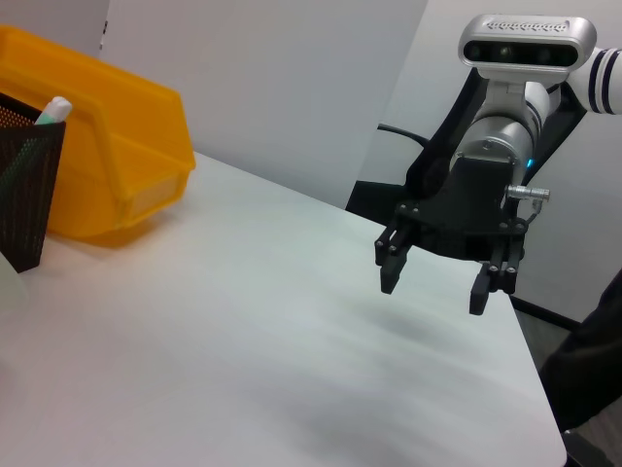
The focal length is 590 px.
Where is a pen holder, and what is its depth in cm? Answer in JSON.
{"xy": [31, 146], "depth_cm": 37.0}
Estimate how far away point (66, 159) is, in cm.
45.1
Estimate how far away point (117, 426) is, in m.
0.32
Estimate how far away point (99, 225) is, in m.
0.47
